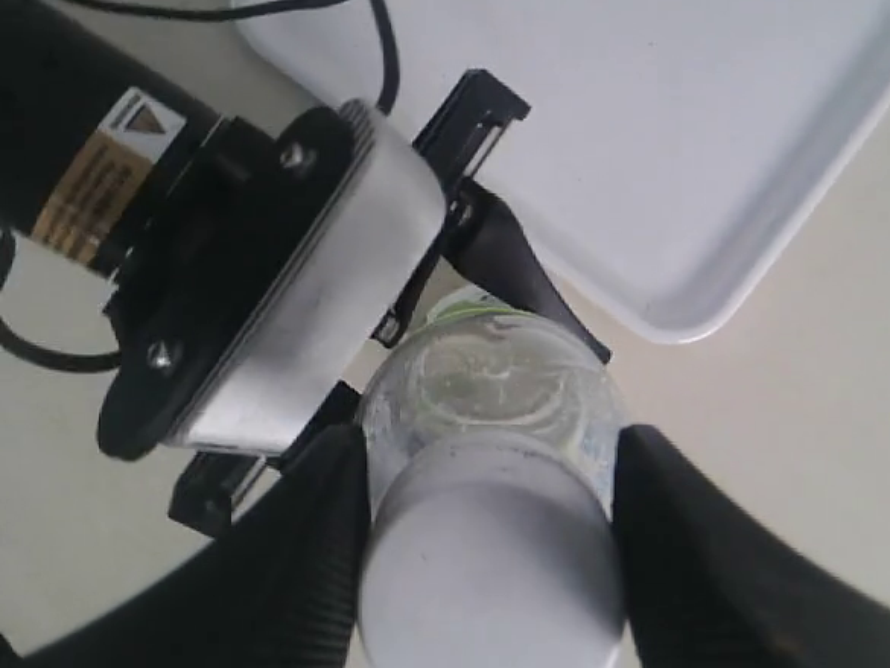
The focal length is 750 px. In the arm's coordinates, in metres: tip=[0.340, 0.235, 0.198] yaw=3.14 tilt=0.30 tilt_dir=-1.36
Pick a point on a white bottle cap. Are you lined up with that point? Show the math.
White bottle cap: at (492, 572)
Spot straight below the gripper: (511, 318)
Offset right in the image ~ 0.001 m
Offset up in the image ~ 0.002 m
Image right, in the arm's axes = (cos(yaw), sin(yaw)) = (cos(3.14), sin(3.14)) = (-1.000, 0.002)
Image up, in the arm's axes = (-sin(yaw), cos(yaw)) = (-0.002, -1.000)
Move = offset right * image right + offset up * image up = 0.001 * (-1.000, 0.002) + 0.002 * (-0.002, -1.000) = (-0.001, -0.002) m
Goal = tip + move = (0.340, 0.235) + (-0.001, -0.002) = (0.339, 0.233) m
Length of the move = sqrt((-0.001)**2 + (-0.002)**2) = 0.002 m
Lined up (within 0.02 m)? 0.002 < 0.02, so yes
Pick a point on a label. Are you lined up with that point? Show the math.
Label: at (110, 169)
Spot straight below the gripper: (511, 318)
Offset right in the image ~ -0.095 m
Offset up in the image ~ 0.054 m
Image right, in the arm's axes = (cos(yaw), sin(yaw)) = (cos(3.14), sin(3.14)) = (-1.000, 0.002)
Image up, in the arm's axes = (-sin(yaw), cos(yaw)) = (-0.002, -1.000)
Move = offset right * image right + offset up * image up = -0.095 * (-1.000, 0.002) + 0.054 * (-0.002, -1.000) = (0.095, -0.054) m
Goal = tip + move = (0.340, 0.235) + (0.095, -0.054) = (0.435, 0.181) m
Length of the move = sqrt(0.095**2 + (-0.054)**2) = 0.109 m
Lined up (within 0.02 m)? 0.109 >= 0.02, so no
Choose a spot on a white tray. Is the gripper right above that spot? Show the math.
White tray: at (705, 78)
Spot straight below the gripper: (511, 318)
Offset right in the image ~ 0.084 m
Offset up in the image ~ 0.109 m
Image right, in the arm's axes = (cos(yaw), sin(yaw)) = (cos(3.14), sin(3.14)) = (-1.000, 0.002)
Image up, in the arm's axes = (-sin(yaw), cos(yaw)) = (-0.002, -1.000)
Move = offset right * image right + offset up * image up = 0.084 * (-1.000, 0.002) + 0.109 * (-0.002, -1.000) = (-0.084, -0.109) m
Goal = tip + move = (0.340, 0.235) + (-0.084, -0.109) = (0.256, 0.126) m
Length of the move = sqrt((-0.084)**2 + (-0.109)**2) = 0.138 m
Lined up (within 0.02 m)? 0.138 >= 0.02, so no
